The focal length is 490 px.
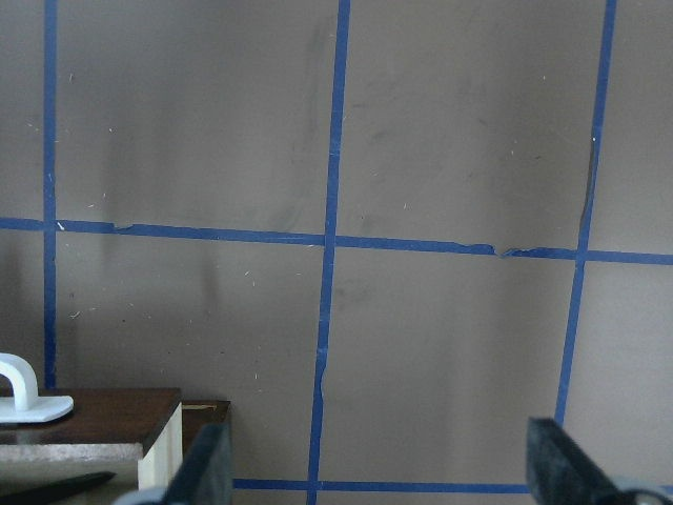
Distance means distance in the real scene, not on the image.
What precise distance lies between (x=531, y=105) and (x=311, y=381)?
1.050 feet

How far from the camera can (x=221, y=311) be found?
1.451ft

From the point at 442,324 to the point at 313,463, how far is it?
0.595 feet

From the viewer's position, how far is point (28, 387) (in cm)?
31.7

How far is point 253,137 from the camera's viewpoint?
423 mm

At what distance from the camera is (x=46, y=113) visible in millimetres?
408

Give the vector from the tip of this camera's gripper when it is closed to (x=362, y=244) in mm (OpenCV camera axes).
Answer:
(10, -67, 282)

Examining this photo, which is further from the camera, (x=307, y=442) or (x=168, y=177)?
(x=307, y=442)

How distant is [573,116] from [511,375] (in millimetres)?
246

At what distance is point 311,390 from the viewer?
45.9 centimetres

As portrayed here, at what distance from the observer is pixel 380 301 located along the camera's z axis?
45.1cm

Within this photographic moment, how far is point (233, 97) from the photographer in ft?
1.367

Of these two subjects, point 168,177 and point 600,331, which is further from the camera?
point 600,331

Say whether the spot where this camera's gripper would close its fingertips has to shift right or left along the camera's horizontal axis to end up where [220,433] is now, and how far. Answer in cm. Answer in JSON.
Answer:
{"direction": "left", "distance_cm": 4.5}

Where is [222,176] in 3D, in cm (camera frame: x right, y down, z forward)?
(-10.1, -6.8, 42.6)

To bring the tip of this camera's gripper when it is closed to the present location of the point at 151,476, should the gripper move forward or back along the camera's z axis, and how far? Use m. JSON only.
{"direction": "forward", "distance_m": 0.159}

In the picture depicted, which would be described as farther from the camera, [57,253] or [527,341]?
[527,341]

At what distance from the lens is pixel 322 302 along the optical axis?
1.467 feet

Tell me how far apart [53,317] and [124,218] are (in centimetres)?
11.1

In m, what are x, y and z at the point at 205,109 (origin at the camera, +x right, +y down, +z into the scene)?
(-0.113, -0.123, 0.417)

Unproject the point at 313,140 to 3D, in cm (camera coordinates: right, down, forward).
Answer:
(-2.1, -9.9, 42.6)

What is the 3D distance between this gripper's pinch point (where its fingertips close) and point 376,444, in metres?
0.335

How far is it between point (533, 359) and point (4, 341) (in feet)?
1.597

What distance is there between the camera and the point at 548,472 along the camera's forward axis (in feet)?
0.426

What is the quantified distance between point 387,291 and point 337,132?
0.494 feet
